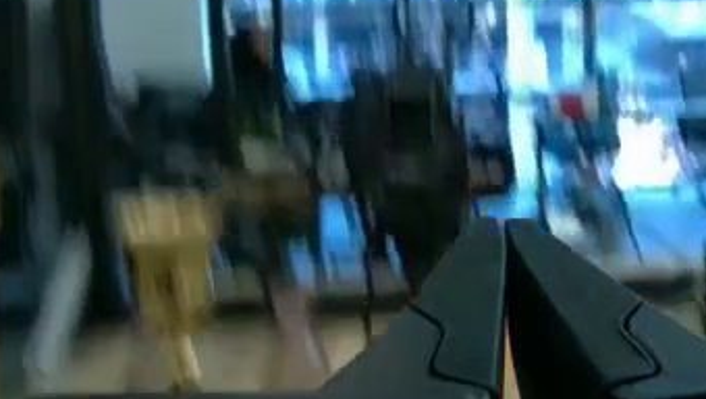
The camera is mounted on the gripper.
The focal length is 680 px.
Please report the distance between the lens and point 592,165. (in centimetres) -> about 426.3 centimetres
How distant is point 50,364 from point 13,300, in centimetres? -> about 22.7 centimetres
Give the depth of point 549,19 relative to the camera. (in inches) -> about 160.6 inches
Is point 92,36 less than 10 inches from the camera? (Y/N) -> N
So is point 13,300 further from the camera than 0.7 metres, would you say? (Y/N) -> Y
